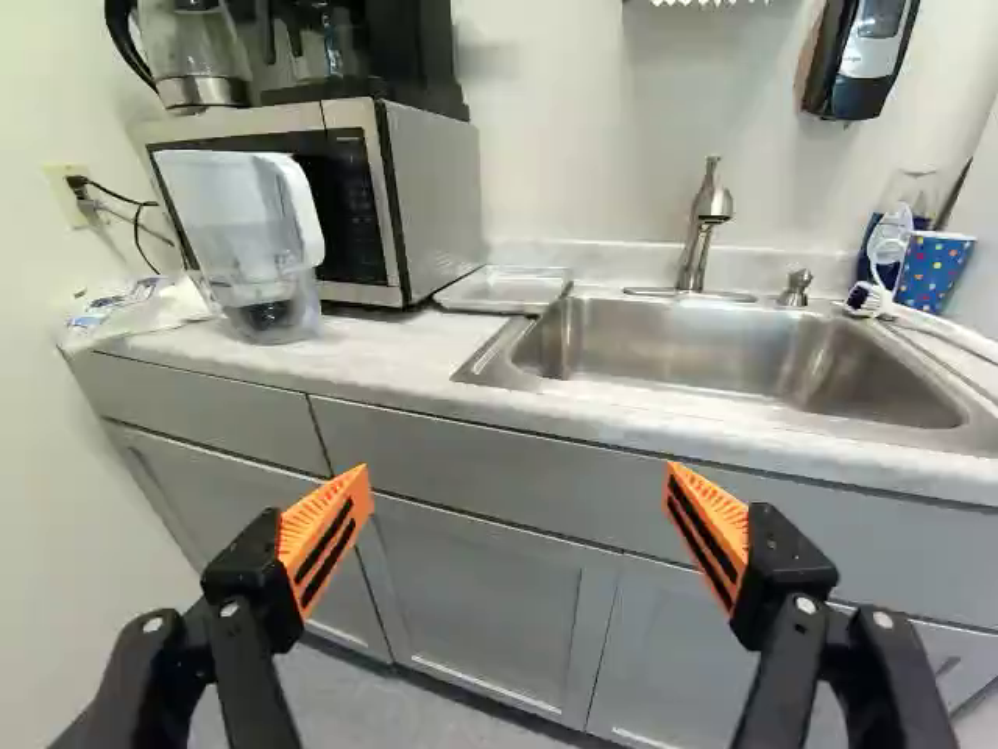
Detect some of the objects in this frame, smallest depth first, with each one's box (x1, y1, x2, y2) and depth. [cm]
- metal faucet: [675, 156, 734, 292], 51.8 cm
- stainless steel microwave: [133, 98, 485, 307], 54.7 cm
- black coffee maker: [228, 0, 468, 120], 59.6 cm
- clear plastic bag: [58, 275, 215, 356], 60.7 cm
- white dish brush: [842, 281, 998, 367], 61.5 cm
- stainless steel sink: [452, 292, 998, 454], 67.5 cm

